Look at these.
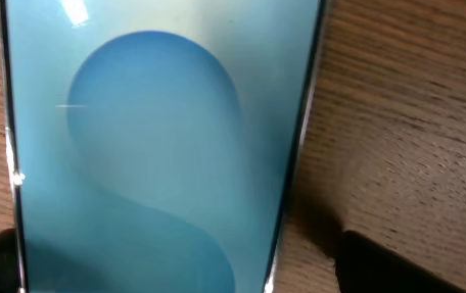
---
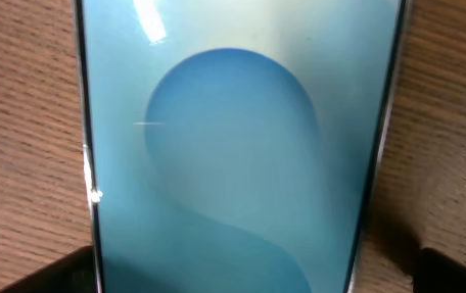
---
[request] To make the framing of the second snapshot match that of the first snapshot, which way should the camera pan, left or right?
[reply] right
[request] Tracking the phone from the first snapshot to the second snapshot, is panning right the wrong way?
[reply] no
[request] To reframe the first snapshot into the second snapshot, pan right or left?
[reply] left
